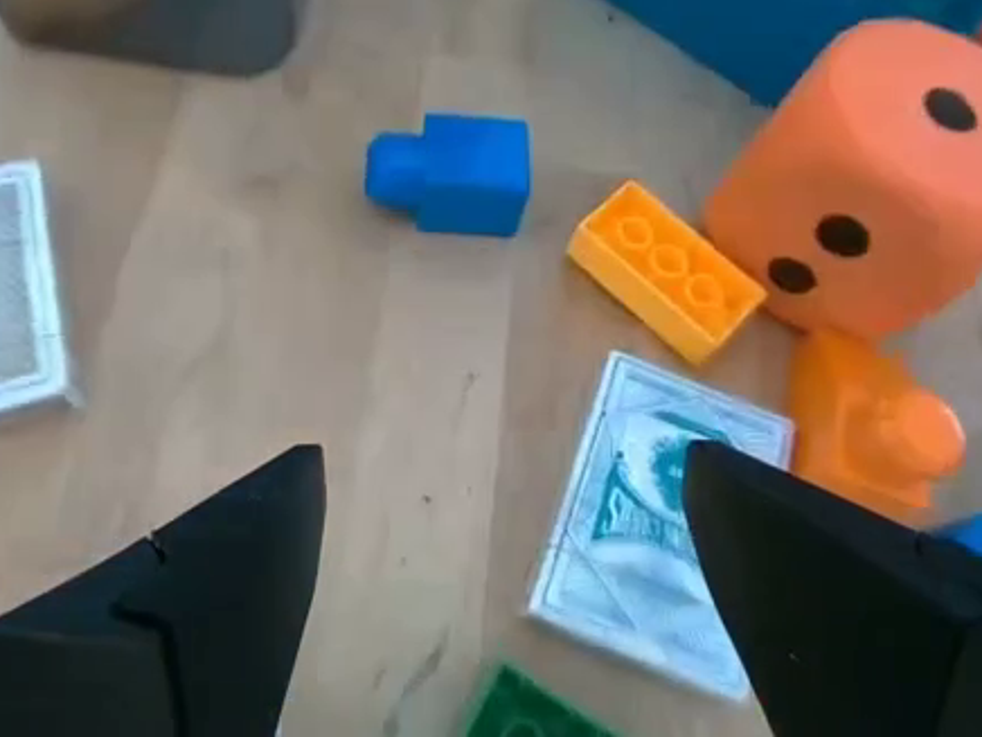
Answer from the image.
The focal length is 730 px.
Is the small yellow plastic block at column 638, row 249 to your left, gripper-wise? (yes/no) No
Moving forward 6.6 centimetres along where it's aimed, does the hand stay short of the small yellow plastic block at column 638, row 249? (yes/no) Yes
